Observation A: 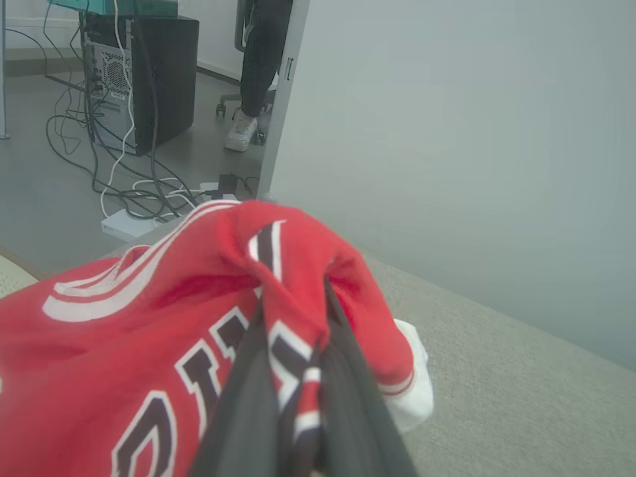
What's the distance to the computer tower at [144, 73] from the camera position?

1.102 m

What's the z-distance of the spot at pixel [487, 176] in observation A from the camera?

0.545 m

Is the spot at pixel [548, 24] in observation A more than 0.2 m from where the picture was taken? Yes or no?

Yes

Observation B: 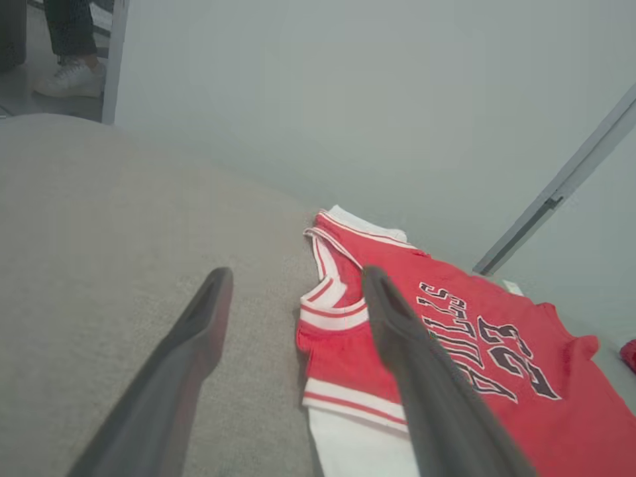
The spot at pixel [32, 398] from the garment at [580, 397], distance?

0.473 m

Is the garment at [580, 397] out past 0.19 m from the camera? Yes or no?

Yes

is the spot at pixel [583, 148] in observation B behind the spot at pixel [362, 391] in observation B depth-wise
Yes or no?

Yes

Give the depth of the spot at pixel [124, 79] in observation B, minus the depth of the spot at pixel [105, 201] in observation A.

-0.330 m

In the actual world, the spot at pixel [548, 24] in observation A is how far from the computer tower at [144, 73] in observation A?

1.156 m

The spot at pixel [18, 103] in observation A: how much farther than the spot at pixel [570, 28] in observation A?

1.004 m

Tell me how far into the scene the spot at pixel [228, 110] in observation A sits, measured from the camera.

2.062 m

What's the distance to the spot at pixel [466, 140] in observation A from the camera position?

0.533 m

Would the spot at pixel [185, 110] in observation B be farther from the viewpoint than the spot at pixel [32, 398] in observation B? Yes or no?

Yes

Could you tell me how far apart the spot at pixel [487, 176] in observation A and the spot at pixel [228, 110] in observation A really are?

1.873 m

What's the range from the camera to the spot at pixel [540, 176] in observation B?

0.755 m

